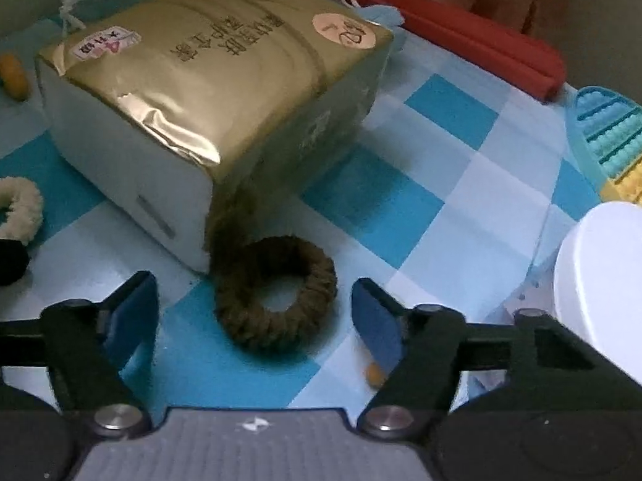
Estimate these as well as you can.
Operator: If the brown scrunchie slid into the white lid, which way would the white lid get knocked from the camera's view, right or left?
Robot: right
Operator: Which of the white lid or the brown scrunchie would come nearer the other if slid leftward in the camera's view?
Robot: the white lid
